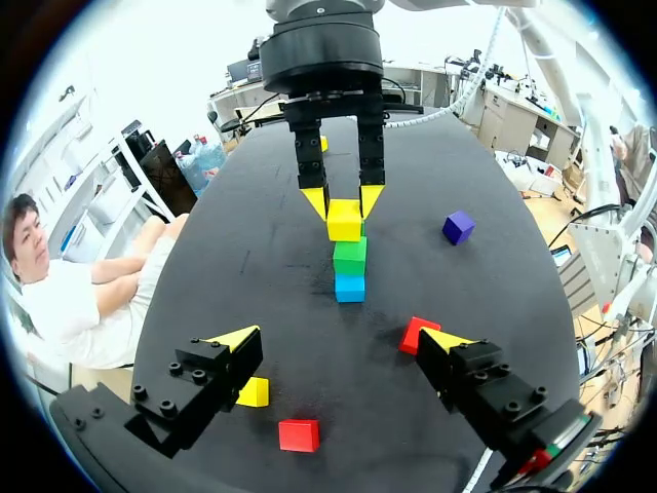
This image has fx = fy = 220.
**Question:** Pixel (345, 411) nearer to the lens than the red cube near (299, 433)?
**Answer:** no

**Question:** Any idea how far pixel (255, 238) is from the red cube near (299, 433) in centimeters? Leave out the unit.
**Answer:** 26.5

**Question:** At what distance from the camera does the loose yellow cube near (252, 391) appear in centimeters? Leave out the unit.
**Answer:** 16.1

